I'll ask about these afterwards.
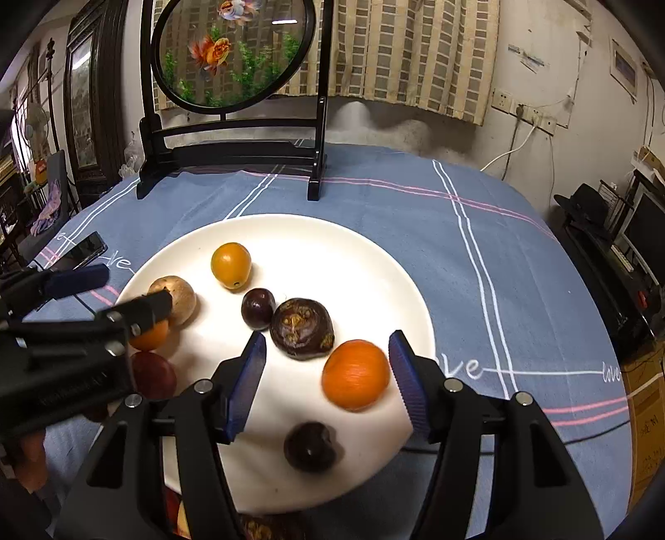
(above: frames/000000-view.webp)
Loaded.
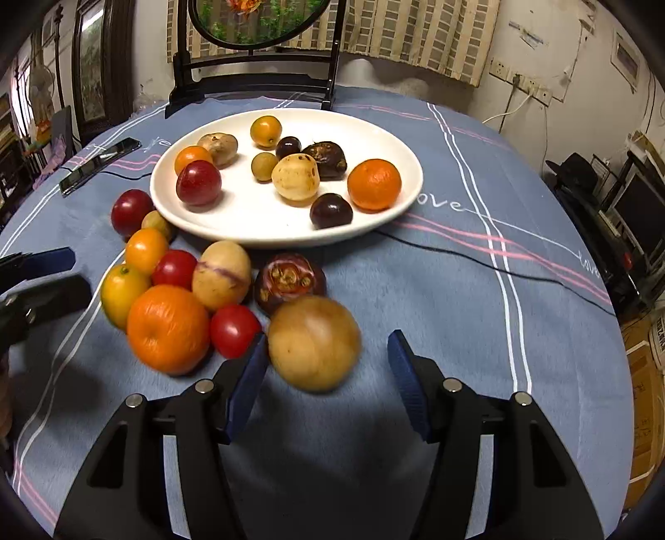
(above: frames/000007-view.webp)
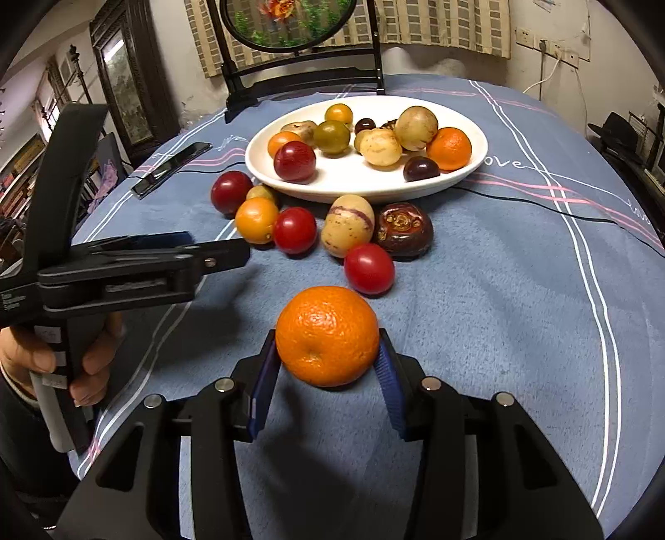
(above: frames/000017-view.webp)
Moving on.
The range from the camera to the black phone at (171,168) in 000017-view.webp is 34.1 cm.
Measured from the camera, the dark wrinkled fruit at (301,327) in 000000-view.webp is 16.7 cm away.
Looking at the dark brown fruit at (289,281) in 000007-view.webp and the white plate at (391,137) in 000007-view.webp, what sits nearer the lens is the dark brown fruit.
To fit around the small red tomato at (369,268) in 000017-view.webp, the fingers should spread 2.7 cm.
